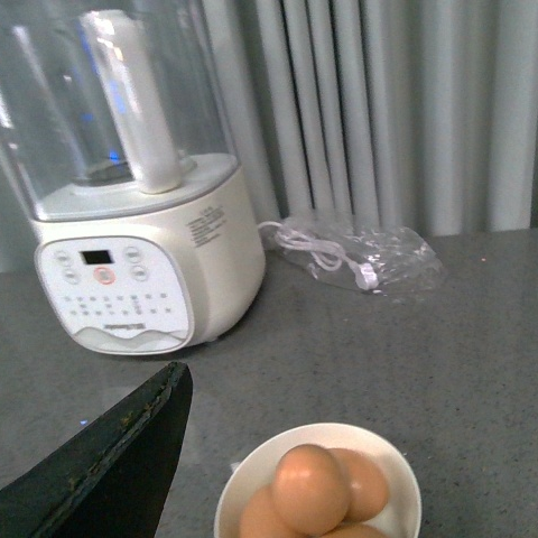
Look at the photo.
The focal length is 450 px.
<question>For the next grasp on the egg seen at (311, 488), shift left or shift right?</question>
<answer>left</answer>
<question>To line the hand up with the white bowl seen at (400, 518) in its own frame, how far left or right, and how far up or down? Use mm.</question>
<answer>right 36 / down 188</answer>
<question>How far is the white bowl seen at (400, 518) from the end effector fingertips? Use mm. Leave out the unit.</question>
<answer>208</answer>
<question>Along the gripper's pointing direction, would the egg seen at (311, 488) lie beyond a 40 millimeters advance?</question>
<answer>Yes</answer>
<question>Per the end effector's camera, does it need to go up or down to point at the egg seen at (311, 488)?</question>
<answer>down</answer>
